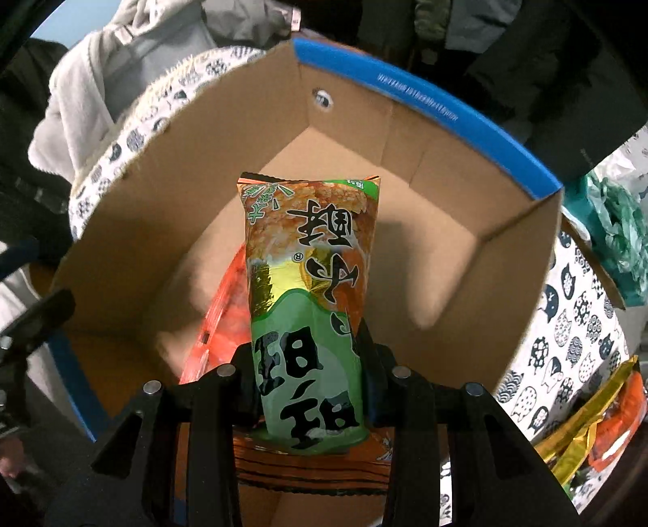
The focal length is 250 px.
> I'm wondering how far point (209, 230) is from point (348, 123). Report lengths in centimetres.
Going straight from point (348, 123) to point (209, 230) covers 16.4 centimeters.
> Tell me how far into the scene point (209, 230) sits, measured from the camera. Report lengths in centimetres.
Point (209, 230) sits 22.4 centimeters from the camera.
> Would you say point (502, 273) or point (139, 118) is farther from the camera?
Of point (502, 273) and point (139, 118), the more distant from the viewpoint is point (139, 118).
> Which has the larger distance to the camera, point (323, 184) or point (348, 123)?
Comparing point (348, 123) and point (323, 184), the more distant object is point (348, 123).
> Check whether the distance from the camera to point (487, 355) exceeds 20 centimeters. (Y/N)
N
